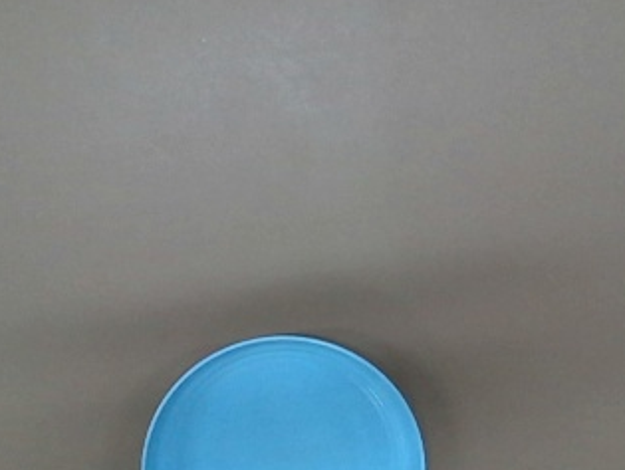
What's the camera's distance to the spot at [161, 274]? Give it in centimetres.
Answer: 54.6 centimetres
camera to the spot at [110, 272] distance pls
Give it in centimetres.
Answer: 54.5 centimetres
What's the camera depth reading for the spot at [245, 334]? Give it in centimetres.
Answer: 55.2 centimetres
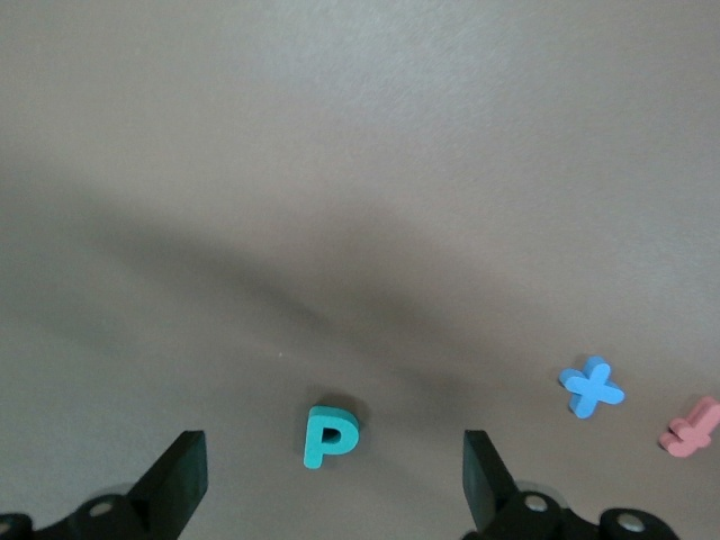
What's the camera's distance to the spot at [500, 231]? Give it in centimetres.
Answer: 18.9 centimetres
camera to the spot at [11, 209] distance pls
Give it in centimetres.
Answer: 18.5 centimetres
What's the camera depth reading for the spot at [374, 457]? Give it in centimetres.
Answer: 22.1 centimetres
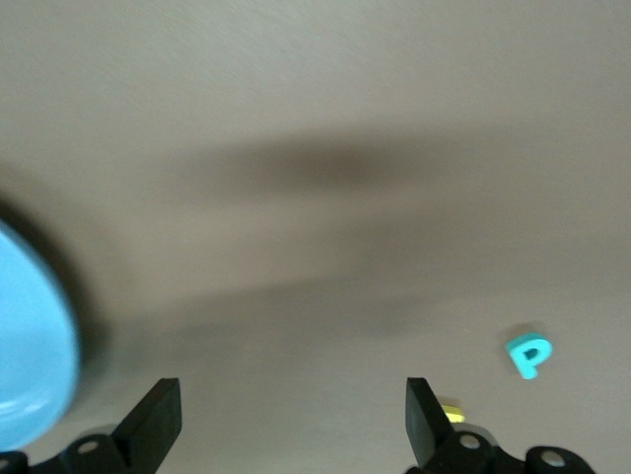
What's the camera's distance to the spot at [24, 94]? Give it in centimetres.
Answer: 19.0 centimetres
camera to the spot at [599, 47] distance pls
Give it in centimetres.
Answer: 19.0 centimetres
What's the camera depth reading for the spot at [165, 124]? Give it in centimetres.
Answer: 19.8 centimetres
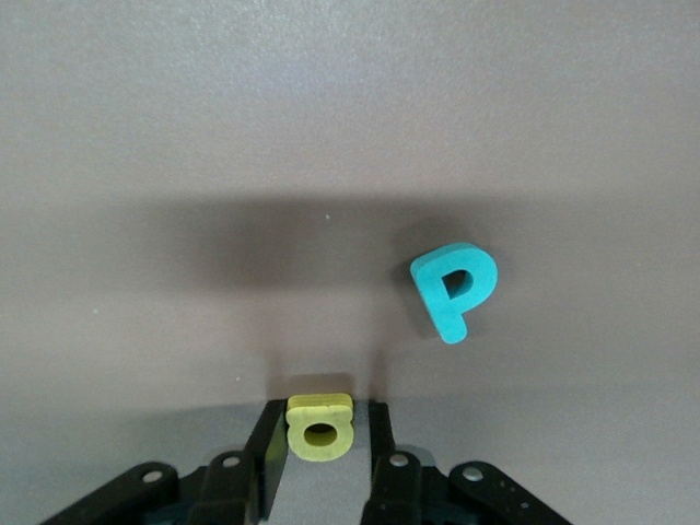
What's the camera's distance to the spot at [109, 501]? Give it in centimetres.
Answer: 9.8 centimetres
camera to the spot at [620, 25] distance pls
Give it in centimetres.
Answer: 12.1 centimetres
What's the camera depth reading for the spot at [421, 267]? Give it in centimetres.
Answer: 13.4 centimetres
